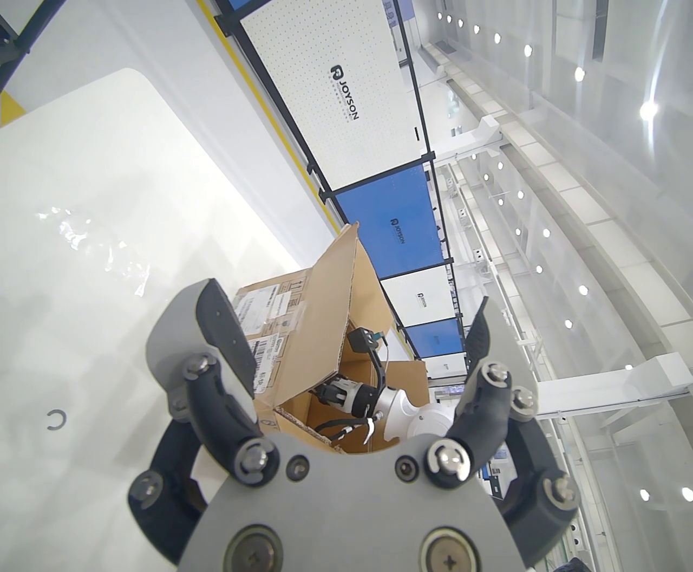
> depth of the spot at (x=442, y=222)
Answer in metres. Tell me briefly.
2.90m, roughly.
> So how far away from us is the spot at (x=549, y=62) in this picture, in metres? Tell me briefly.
4.58m or so.
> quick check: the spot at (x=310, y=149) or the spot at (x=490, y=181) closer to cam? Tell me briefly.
The spot at (x=310, y=149) is nearer.
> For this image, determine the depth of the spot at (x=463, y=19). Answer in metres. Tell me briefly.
Looks like 6.25m.
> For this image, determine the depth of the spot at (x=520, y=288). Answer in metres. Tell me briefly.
That's 6.38m.
